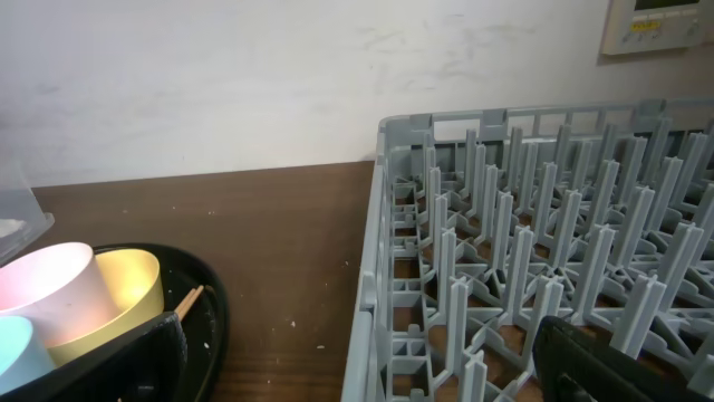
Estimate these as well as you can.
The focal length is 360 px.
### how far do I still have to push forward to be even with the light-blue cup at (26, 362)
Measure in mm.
81 mm.

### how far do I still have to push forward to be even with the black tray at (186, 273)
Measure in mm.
244 mm.

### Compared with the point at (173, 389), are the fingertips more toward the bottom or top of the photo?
Top.

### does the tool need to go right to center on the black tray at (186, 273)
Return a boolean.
False

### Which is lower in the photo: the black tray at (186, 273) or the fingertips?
The fingertips.

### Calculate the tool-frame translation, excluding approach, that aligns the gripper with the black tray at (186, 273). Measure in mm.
180 mm to the left; 160 mm down.

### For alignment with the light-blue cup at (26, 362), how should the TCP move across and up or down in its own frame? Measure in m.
0.195 m to the left; 0.105 m down.

